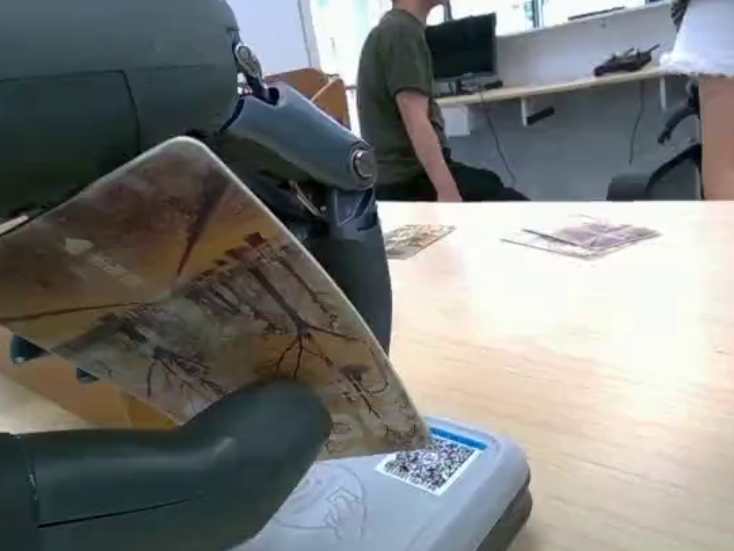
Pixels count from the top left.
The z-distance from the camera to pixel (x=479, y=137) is 2.45 metres.
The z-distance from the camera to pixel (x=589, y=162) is 2.32 metres.
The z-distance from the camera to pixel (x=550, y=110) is 2.32 metres.
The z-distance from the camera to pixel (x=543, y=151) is 2.38 metres.
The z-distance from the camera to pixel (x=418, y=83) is 1.81 metres.
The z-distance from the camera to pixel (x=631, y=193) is 0.76 metres.
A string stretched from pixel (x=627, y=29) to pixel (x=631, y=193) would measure 1.74 metres.
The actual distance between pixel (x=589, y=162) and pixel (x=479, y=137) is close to 0.44 metres.
